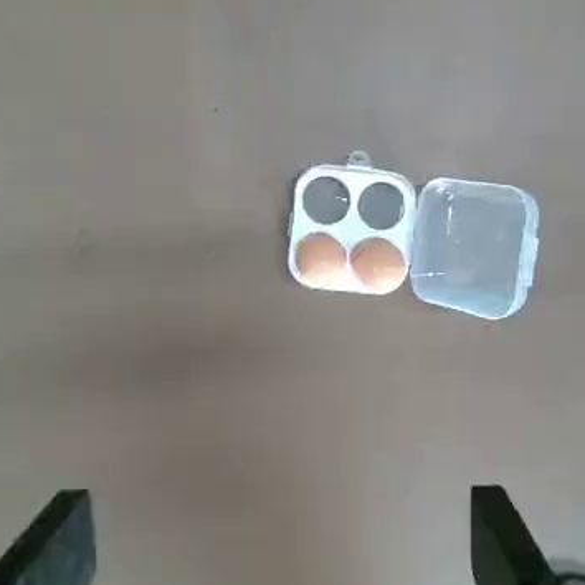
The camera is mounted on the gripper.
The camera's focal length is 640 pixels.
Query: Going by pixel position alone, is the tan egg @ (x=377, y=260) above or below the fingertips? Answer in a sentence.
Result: In the camera image, the tan egg @ (x=377, y=260) is above the fingertips.
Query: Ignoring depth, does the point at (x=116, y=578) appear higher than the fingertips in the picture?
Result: No.
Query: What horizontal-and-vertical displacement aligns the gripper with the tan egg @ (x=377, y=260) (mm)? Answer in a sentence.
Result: Getting the TCP in line with the tan egg @ (x=377, y=260) takes 52 mm right and 17 mm up.
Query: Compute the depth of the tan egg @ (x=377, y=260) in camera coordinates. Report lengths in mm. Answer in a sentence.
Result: The camera sees the tan egg @ (x=377, y=260) at a depth of 530 mm.
